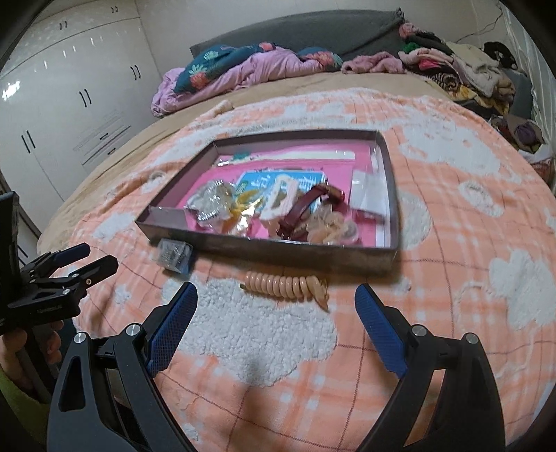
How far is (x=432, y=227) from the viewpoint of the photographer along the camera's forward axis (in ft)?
0.572

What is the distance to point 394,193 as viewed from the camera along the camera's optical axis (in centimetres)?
17.8

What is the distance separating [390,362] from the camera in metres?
0.066

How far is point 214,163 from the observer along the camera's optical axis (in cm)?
38.1

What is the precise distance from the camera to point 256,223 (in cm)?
23.2

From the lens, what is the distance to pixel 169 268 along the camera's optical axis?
212mm

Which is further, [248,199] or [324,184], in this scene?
[248,199]

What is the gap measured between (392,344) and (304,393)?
0.092 m

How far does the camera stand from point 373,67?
96.3cm

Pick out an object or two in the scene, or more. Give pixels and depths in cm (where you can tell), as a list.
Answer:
- fluffy blanket [434, 312]: 12.5 cm
- coiled hair tie [285, 285]
- box [278, 251]: 17.7 cm

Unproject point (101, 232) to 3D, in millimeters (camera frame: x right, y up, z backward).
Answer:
(-357, -7, -329)

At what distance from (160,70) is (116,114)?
95.1 cm

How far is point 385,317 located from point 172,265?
8.08 inches

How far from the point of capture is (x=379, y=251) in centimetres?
14.1

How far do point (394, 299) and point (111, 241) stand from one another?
0.417 m

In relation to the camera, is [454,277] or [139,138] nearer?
[454,277]

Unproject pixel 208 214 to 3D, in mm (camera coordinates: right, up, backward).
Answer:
(-72, 15, -218)

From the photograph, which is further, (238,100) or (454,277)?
(238,100)
